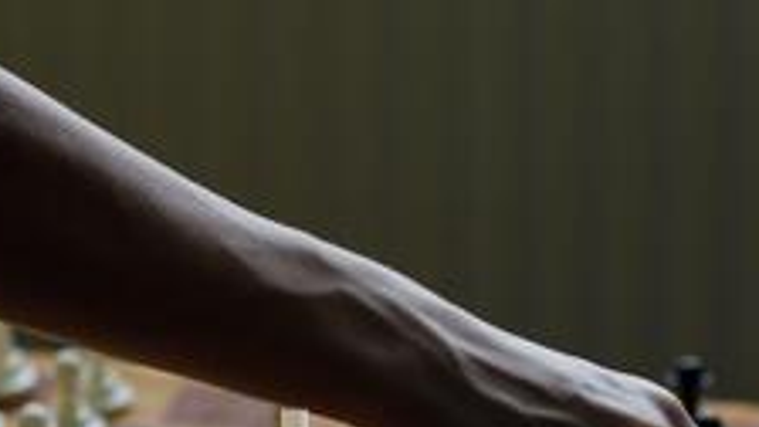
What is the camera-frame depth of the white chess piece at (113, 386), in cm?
336.7
